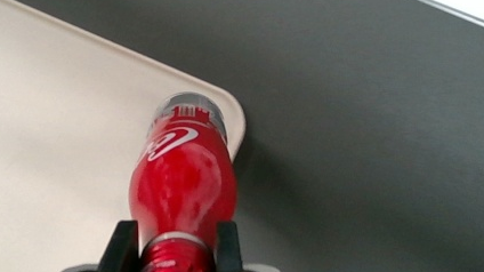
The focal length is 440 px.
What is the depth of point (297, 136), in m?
0.39
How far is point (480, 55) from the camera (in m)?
0.38
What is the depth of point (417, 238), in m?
0.36
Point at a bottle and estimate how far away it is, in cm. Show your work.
Position in the image: (184, 181)
Edge pixels: (132, 217), (231, 217)
Apparent span = 231 - 132 = 99 px
Real span ≈ 3.8 cm
Depth = focal length * real span / apparent span = 440 * 3.8 / 99 = 16.9 cm
